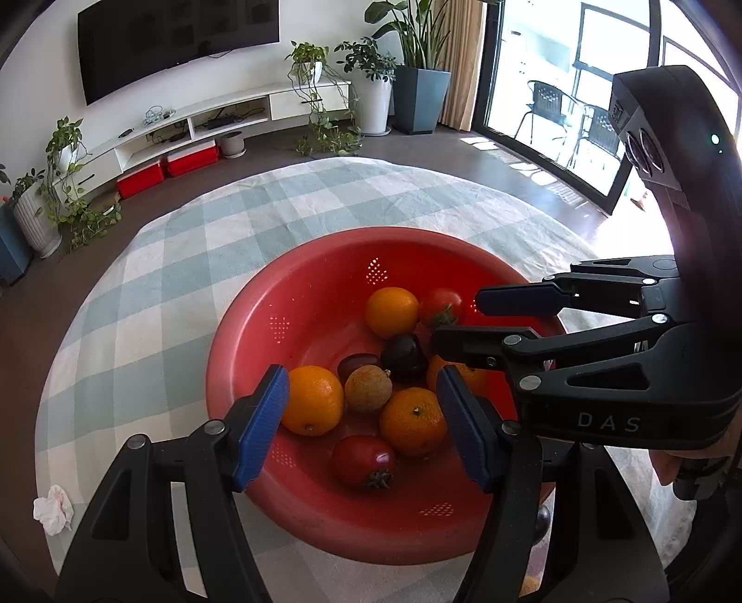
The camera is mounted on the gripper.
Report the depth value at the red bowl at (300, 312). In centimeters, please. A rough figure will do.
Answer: 18 centimeters
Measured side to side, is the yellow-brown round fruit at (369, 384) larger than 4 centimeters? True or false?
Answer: false
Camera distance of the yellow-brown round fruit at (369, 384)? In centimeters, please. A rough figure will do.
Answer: 15 centimeters
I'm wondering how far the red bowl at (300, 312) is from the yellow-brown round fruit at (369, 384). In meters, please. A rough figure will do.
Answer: 0.07 meters
